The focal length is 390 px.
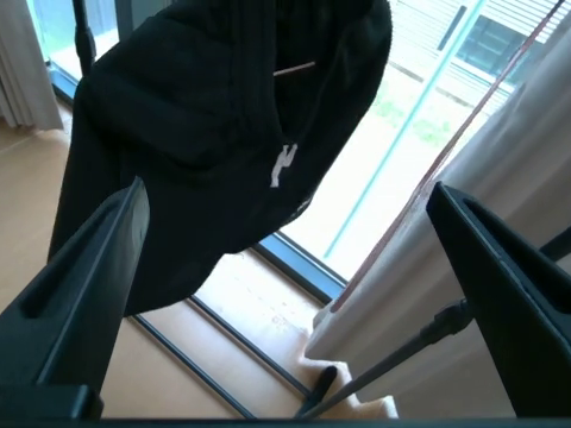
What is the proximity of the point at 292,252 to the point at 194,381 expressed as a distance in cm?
54.7

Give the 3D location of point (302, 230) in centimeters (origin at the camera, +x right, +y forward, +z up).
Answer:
(6.4, 147.8, -6.2)

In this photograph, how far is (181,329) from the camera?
1.186 metres

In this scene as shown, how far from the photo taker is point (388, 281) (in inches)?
30.94

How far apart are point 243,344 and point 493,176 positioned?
0.906m

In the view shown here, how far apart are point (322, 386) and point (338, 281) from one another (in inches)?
14.75

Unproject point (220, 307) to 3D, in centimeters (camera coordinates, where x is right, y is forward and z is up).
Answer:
(-21.6, 126.2, -31.0)

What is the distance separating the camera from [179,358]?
3.716 ft

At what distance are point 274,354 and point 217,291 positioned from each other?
0.280 meters

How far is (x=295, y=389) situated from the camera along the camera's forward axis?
1153mm

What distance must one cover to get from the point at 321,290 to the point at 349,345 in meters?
0.318

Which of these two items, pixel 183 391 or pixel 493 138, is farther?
pixel 183 391

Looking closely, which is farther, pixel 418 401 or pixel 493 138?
pixel 418 401

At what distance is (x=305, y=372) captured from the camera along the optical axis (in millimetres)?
1200

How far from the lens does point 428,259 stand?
0.698m

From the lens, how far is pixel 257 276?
1.369 m

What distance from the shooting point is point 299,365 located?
1.204 m

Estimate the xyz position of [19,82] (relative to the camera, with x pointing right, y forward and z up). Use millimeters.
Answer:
(-886, 1211, 439)

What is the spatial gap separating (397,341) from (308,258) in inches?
22.32

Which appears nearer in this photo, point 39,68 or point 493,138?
point 493,138

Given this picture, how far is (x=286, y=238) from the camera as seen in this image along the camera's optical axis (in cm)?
144.4
